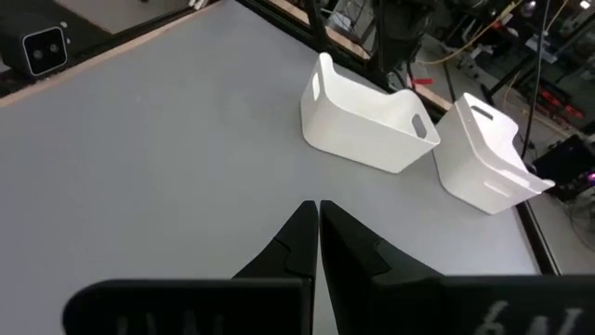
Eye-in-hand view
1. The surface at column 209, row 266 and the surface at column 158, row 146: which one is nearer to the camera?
The surface at column 209, row 266
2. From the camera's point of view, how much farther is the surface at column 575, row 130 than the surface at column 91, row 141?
373.6 cm
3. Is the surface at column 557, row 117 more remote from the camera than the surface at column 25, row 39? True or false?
True
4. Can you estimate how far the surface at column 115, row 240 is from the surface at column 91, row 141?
10.8 cm
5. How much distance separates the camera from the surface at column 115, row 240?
24.3 cm
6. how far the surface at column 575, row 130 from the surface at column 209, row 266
539.4 cm
